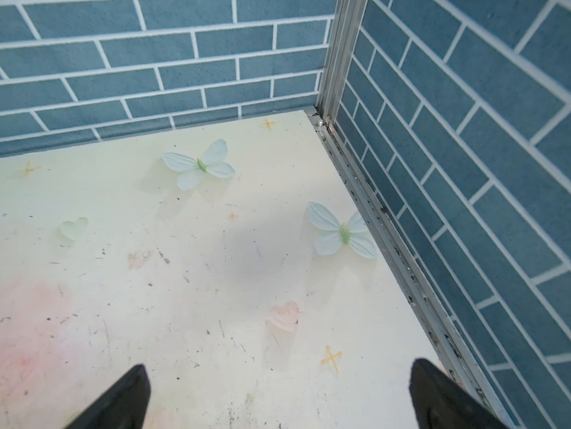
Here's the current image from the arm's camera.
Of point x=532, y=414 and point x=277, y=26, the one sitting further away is point x=277, y=26.
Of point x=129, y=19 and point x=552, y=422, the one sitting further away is point x=129, y=19.
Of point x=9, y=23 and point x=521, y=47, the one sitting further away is point x=9, y=23.
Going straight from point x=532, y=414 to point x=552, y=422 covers 1.9 cm.
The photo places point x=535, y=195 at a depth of 26.1 cm.
